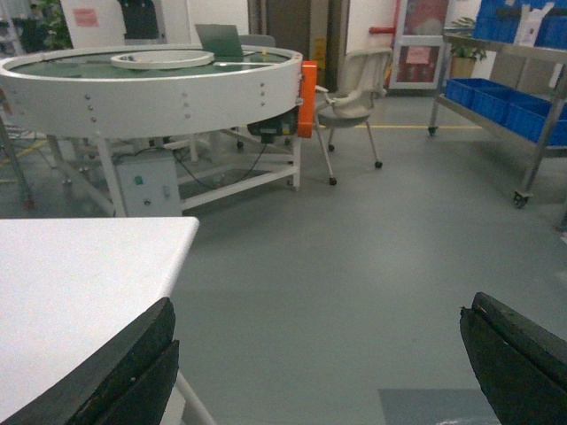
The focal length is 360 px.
1. In this picture, how far from the camera is the point at (335,113) in metres?
2.391 m.
2. Depth of the point at (50,336) from the viewer in metres?
0.415 m.
3. Give me the depth of the point at (320,120). Answer in metres.
2.469 m.
4. camera to the point at (96,314) distance pls
Answer in metres.
0.442 m.
5. How far is the point at (335,113) from the point at (50,336) in metres?
2.228 m.
6. Check which of the point at (40,299) and the point at (123,360) is farther from the camera.
The point at (40,299).
7. How far into the scene is the point at (174,103), counting from the camera in metres?
1.488 m.
